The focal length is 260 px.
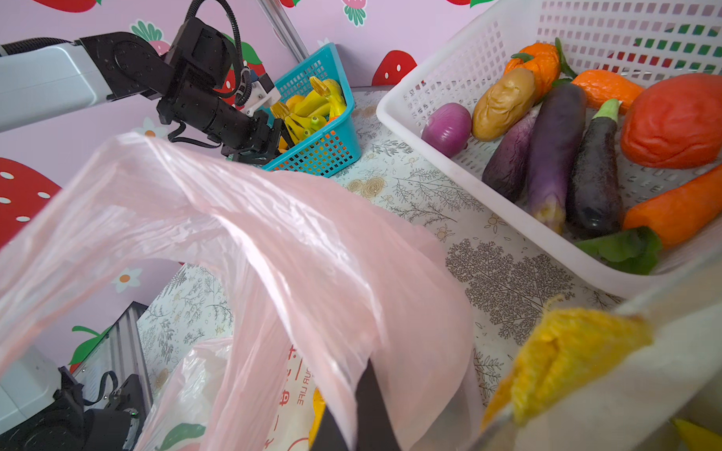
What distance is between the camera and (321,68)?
650mm

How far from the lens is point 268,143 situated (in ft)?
1.39

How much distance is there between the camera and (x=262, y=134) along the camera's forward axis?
0.42m

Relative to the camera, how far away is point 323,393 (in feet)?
0.24

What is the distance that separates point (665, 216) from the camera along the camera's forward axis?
211mm

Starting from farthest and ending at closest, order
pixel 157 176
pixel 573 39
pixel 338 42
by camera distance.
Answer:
pixel 338 42 > pixel 573 39 > pixel 157 176

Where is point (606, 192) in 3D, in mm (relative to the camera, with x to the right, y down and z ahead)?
(216, -28, 238)

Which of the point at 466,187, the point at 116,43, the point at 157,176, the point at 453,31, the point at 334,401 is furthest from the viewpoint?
the point at 453,31

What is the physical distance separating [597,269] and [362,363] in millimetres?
162

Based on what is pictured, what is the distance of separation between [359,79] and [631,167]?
57.9cm

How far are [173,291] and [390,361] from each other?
2.126 feet

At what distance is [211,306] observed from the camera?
1.590ft

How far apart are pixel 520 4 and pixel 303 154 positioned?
14.41 inches

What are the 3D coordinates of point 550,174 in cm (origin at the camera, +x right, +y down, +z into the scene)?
(18.3, -4.6, 25.9)

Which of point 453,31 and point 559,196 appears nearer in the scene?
point 559,196

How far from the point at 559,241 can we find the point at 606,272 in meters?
0.03

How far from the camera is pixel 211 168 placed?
0.09 meters

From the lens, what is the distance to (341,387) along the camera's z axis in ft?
0.24

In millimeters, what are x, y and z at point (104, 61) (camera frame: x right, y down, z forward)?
(-277, -166, 274)

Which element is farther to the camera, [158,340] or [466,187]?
[158,340]

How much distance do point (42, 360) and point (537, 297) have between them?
56.3 centimetres

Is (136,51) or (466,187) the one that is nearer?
(466,187)

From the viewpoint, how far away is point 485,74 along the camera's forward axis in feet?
1.30
